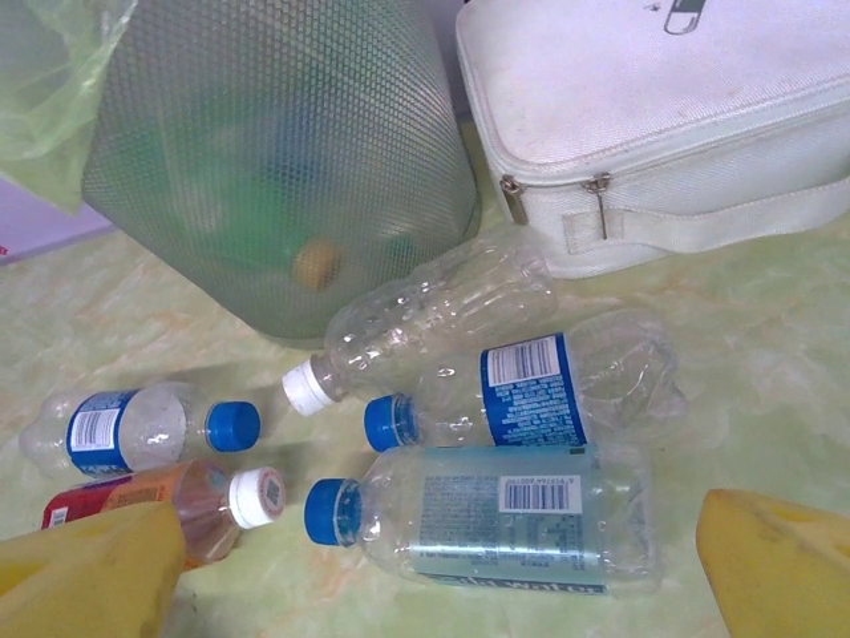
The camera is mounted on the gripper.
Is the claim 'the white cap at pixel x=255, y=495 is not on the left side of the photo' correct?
No.

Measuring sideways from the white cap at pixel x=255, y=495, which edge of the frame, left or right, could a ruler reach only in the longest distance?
Right.

